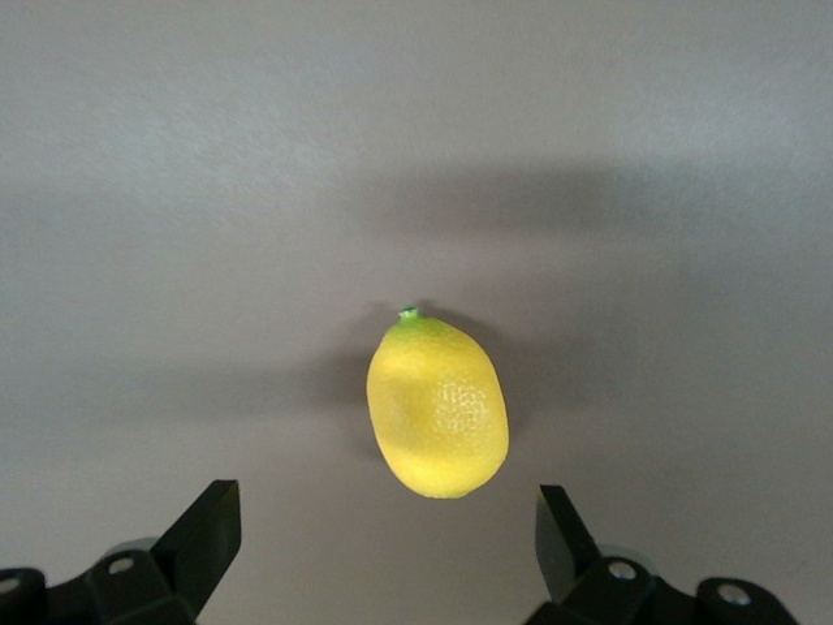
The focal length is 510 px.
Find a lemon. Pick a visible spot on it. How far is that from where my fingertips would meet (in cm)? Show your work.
Where the fingertips would meet: pixel (388, 508), depth ~ 16.4 cm
Lemon: pixel (435, 397), depth ~ 21.4 cm
Forward = object depth - fingertip depth = 21.4 - 16.4 = 5.0 cm
Right of the fingertips ~ 1.7 cm
Down from the fingertips ~ -2.9 cm
Straight-line distance = sqrt(forward**2 + right**2 + down**2) = sqrt(5.0**2 + 1.7**2 + (-2.9)**2) = 6.0 cm
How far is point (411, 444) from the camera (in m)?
0.217
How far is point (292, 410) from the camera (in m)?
0.271
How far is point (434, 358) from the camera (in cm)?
21.8
